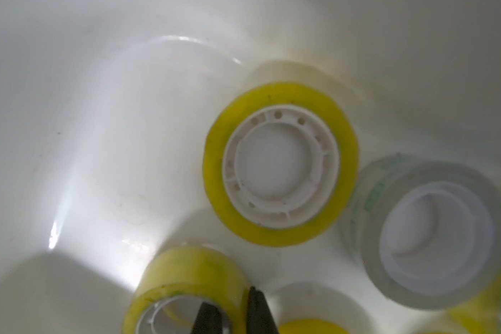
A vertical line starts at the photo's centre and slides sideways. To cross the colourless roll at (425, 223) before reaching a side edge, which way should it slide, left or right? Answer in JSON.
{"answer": "right"}
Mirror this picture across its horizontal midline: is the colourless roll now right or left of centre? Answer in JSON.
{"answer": "right"}
